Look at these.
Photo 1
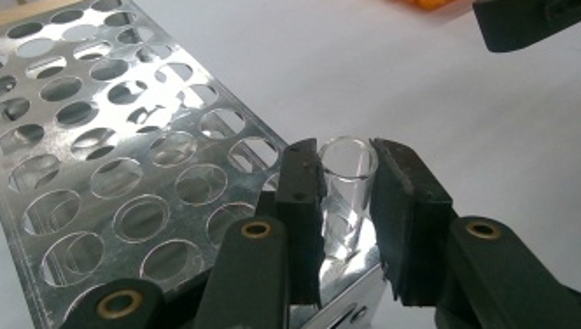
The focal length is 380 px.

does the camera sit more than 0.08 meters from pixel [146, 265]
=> Yes.
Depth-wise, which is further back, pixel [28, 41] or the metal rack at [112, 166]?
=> Pixel [28, 41].
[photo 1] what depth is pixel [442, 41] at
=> 0.335 meters.
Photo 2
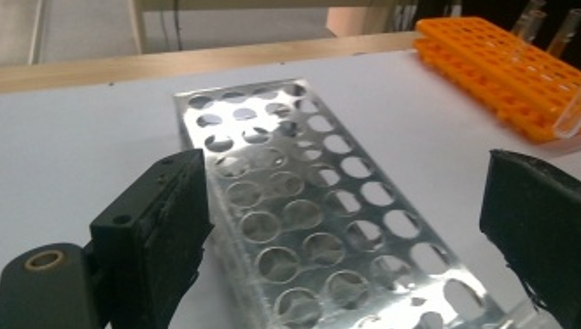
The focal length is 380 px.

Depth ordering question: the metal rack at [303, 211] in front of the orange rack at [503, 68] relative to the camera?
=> Yes.
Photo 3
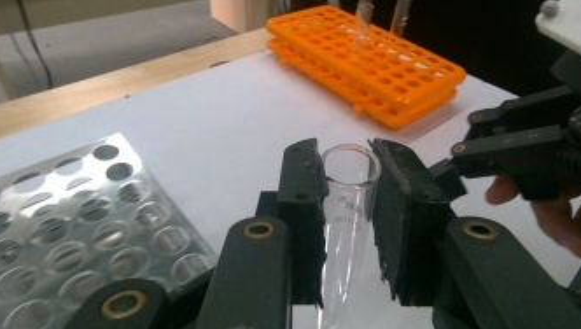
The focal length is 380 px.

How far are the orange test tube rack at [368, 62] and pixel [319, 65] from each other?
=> 0.067 meters.
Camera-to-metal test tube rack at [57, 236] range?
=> 0.210 meters.
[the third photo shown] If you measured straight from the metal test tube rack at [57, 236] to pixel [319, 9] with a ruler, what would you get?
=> 0.465 meters.
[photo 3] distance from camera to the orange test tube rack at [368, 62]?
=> 0.439 meters.
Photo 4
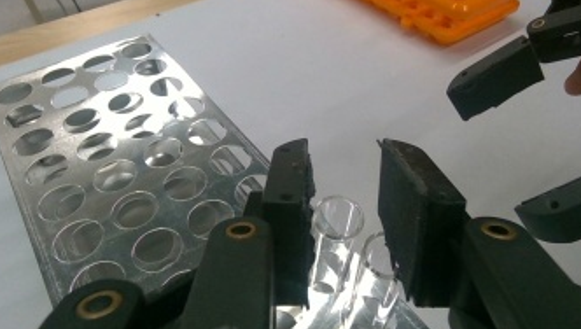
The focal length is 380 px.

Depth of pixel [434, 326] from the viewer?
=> 0.200 meters.
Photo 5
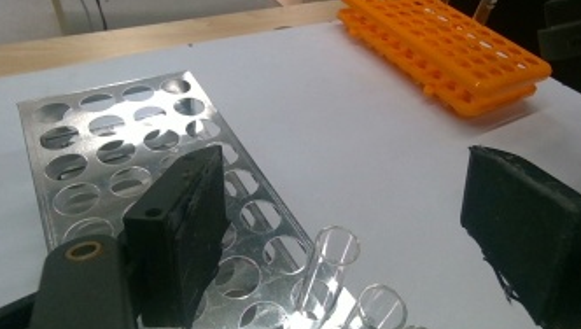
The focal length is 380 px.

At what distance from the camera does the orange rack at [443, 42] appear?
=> 0.405 meters.
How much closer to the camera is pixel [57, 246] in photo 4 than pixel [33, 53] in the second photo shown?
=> 1.707 meters.
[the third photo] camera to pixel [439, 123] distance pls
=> 0.437 meters.
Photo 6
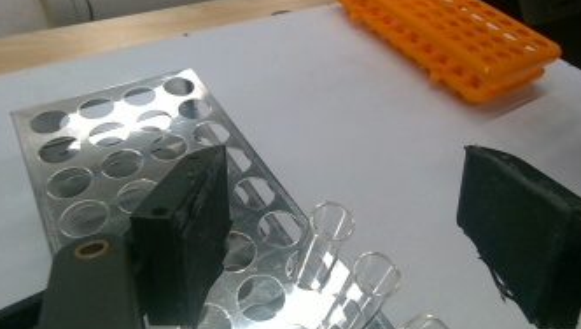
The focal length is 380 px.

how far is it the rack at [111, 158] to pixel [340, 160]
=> 0.174 meters.
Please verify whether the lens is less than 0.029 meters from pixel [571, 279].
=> No.
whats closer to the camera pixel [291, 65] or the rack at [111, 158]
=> The rack at [111, 158].
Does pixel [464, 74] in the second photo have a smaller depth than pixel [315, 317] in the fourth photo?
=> No.
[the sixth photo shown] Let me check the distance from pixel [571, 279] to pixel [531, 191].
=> 0.018 meters.
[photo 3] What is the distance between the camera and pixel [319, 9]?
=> 0.553 meters.
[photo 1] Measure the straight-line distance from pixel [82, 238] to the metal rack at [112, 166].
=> 0.031 meters.
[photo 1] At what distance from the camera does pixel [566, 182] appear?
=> 0.225 meters.
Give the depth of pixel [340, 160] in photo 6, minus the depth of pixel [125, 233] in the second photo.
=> 0.243 meters.
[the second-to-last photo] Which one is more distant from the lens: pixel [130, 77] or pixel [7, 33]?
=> Pixel [7, 33].
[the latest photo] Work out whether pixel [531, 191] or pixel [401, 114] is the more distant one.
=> Pixel [401, 114].
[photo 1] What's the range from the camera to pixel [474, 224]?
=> 0.072 meters.
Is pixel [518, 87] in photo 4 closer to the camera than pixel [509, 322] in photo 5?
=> Yes.
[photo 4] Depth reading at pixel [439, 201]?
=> 0.075 meters.
